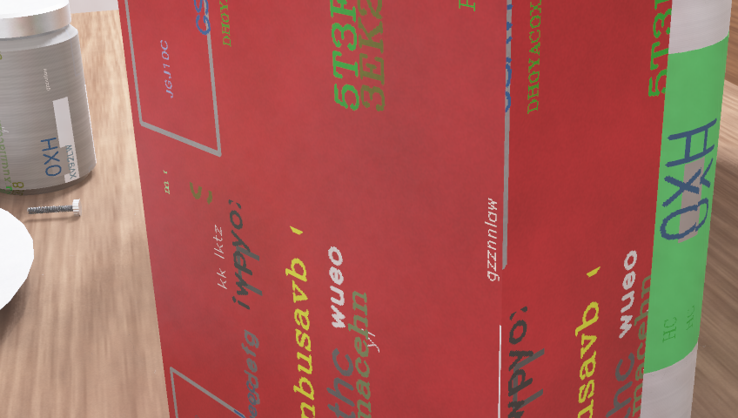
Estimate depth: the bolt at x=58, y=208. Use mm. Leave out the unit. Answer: 602
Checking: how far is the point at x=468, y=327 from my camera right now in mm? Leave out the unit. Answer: 255
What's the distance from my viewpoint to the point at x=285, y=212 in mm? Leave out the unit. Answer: 298
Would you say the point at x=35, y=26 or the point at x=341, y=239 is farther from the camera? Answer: point at x=35, y=26
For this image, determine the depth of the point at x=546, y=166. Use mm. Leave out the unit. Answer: 241
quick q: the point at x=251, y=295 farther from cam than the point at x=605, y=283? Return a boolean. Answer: True
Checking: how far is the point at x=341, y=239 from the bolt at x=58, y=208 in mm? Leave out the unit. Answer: 361
